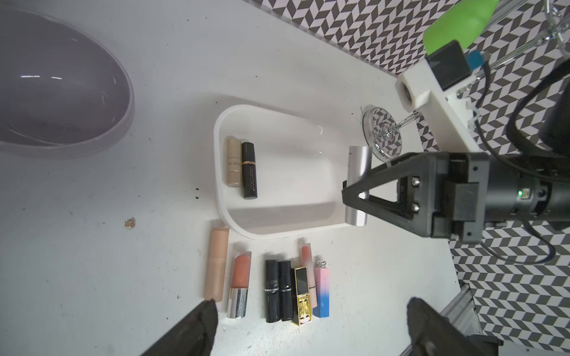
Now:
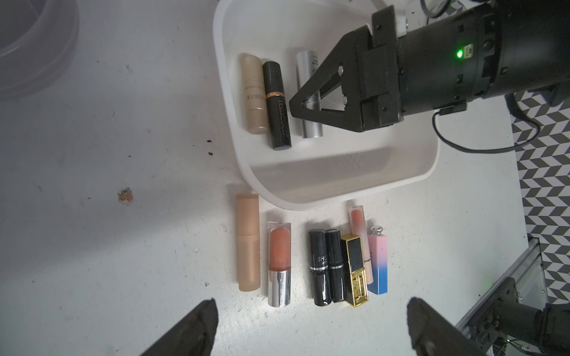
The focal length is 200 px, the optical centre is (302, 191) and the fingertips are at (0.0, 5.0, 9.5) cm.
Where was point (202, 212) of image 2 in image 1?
[184, 239]
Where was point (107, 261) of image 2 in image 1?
[105, 271]
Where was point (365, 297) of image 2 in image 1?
[309, 318]
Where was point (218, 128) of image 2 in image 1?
[205, 181]
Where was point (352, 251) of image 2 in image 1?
[300, 278]
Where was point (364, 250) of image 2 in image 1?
[309, 278]
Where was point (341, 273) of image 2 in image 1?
[290, 295]
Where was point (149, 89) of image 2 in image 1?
[161, 153]
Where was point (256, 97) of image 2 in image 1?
[234, 164]
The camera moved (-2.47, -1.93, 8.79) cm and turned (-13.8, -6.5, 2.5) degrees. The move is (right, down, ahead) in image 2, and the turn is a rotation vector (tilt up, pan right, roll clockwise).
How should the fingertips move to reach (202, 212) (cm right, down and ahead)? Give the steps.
Match in image 1: (184, 239)
Lens distortion: small, but non-square pixels can throw off triangulation
Depth by eye: about 18.6 cm
Right of the camera = (x - centre x) * depth / focal length = (202 - 302) * 18.6 / 200 = -9.3 cm
Down from the camera = (y - centre y) * depth / focal length = (212 - 191) * 18.6 / 200 = 2.0 cm
Offset = (right, down, depth) - fingertips = (-9.3, 2.0, 18.6) - (0.0, 5.0, 9.5) = (-9.3, -3.0, 9.1) cm
Would closing now pinch that exact spot? no
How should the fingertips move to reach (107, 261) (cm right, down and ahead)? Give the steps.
Match in image 1: (105, 271)
Lens distortion: small
With the camera's turn undone = (105, 271) rotated by (13.8, 6.5, -2.5) degrees = (158, 221)
Parallax in x = 158 - 107 = 51 px
Pixels from centre = 158 - 302 = -144 px
Depth = (focal length * move right - pixels from centre * move ahead) / parallax = (200 * (-2.47) - (-144) * 8.79) / 51 = (-494 - (-1265.76)) / 51 = 771.76 / 51 = 15.1 cm
Right of the camera: about -14.9 cm
Down from the camera: about 5.0 cm
Offset = (right, down, depth) - fingertips = (-14.9, 5.0, 15.1) - (0.0, 5.0, 9.5) = (-14.9, 0.0, 5.6) cm
Would closing now pinch that exact spot? no
